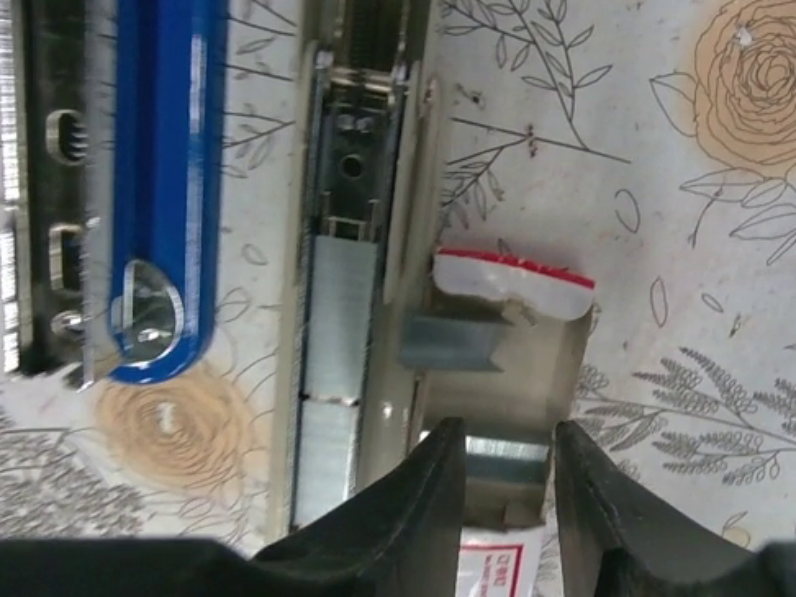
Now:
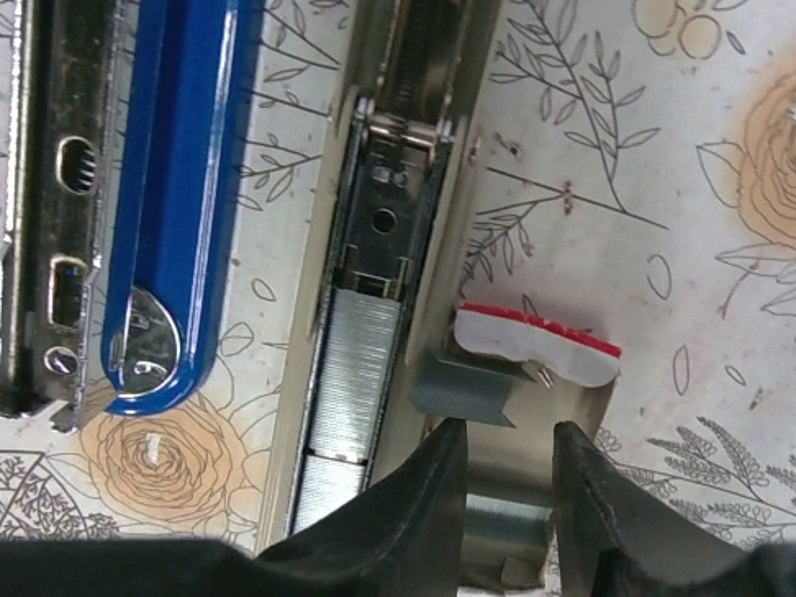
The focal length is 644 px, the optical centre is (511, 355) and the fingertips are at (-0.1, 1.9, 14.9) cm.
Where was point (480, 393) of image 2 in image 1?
[467, 346]
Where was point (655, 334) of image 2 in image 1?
[630, 268]
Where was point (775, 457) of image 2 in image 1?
[761, 382]
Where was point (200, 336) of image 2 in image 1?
[200, 304]
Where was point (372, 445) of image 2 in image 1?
[362, 384]
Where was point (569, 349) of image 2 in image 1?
[545, 284]
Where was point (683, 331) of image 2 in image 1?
[657, 262]
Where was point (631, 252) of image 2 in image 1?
[598, 189]
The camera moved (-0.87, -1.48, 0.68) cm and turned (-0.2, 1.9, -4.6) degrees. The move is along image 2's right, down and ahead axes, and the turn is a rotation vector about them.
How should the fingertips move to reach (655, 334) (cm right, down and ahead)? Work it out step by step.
In image 1: (630, 268)
Lens distortion: small
With the camera's turn undone = (630, 268) rotated by (0.2, -1.9, 4.6) degrees = (615, 275)
Parallax in y = 275 - 334 = -59 px
Pixels from centre = 275 - 355 = -80 px
Depth = (focal length * move down - pixels from centre * move ahead) / parallax = (644 * (-1.48) - (-80) * 0.68) / (-59) = (-953.12 - (-54.4)) / (-59) = -898.72 / (-59) = 15.2 cm
Right of the camera = (x - centre x) * depth / focal length = (655 - 511) * 15.2 / 644 = 3.4 cm
Down from the camera = (y - centre y) * depth / focal length = (334 - 355) * 15.2 / 644 = -0.5 cm
From the fingertips = (right, down, depth) - fingertips = (3.4, -0.5, 15.2) - (-0.1, 1.9, 14.9) = (3.5, -2.4, 0.3) cm
Between the fingers? no
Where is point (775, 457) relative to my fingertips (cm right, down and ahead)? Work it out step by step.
In image 1: (761, 382)
Lens distortion: small
With the camera's turn undone = (761, 382) rotated by (0.2, -1.9, 4.6) degrees = (734, 398)
Parallax in y = 398 - 457 = -59 px
Pixels from centre = 398 - 355 = 43 px
Depth = (focal length * move down - pixels from centre * move ahead) / parallax = (644 * (-1.48) - 43 * 0.68) / (-59) = (-953.12 - 29.24) / (-59) = -982.36 / (-59) = 16.7 cm
Right of the camera = (x - centre x) * depth / focal length = (775 - 511) * 16.7 / 644 = 6.8 cm
Down from the camera = (y - centre y) * depth / focal length = (457 - 355) * 16.7 / 644 = 2.6 cm
From the fingertips = (right, down, depth) - fingertips = (6.8, 2.6, 16.7) - (-0.1, 1.9, 14.9) = (6.9, 0.7, 1.8) cm
Between the fingers? no
